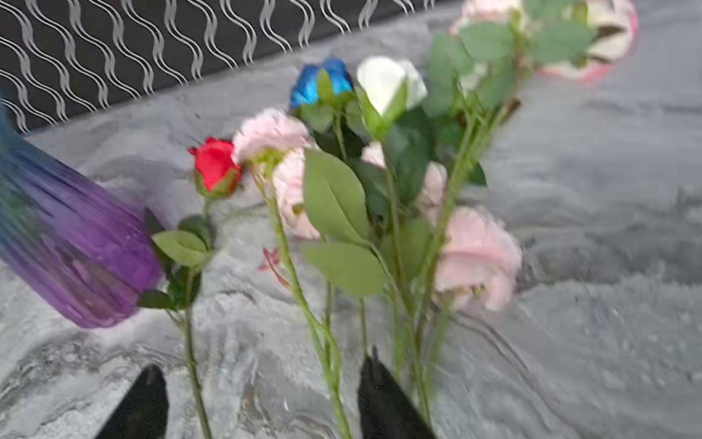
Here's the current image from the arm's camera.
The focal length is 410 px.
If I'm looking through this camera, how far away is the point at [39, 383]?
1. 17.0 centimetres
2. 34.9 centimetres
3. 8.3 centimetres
2. 34.9 centimetres
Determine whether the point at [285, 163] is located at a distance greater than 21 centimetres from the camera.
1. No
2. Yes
2. Yes
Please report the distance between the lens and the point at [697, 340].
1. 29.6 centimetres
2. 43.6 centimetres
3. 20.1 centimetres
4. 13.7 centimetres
1. 29.6 centimetres
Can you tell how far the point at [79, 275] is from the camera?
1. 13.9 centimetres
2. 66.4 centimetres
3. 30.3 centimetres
3. 30.3 centimetres
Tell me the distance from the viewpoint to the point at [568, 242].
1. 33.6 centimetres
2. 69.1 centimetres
1. 33.6 centimetres
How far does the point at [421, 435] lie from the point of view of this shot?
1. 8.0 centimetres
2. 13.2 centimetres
1. 8.0 centimetres
